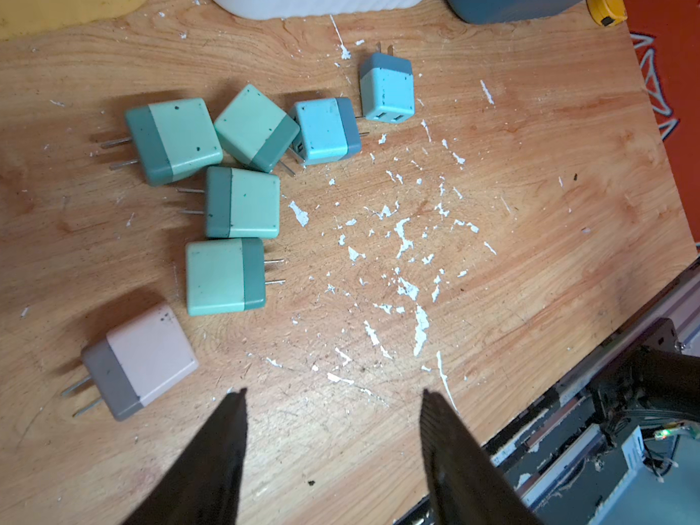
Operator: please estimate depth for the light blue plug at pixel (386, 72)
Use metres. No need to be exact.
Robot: 0.28 metres
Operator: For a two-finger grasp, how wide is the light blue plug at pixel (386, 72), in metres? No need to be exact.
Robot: 0.04 metres
